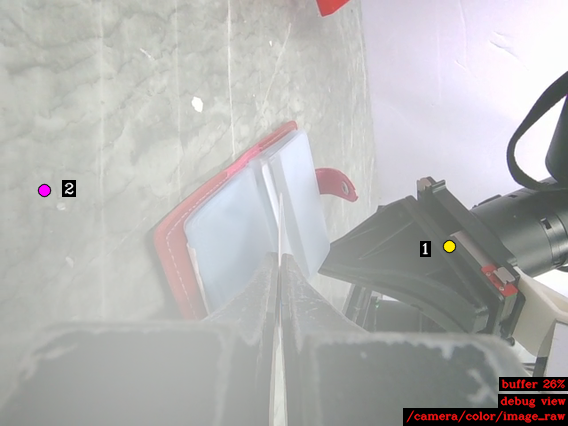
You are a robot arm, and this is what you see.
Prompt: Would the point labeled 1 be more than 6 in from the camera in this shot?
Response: Yep

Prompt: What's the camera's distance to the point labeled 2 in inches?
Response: 3.5 in

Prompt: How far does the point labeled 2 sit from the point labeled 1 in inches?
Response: 8.1 in

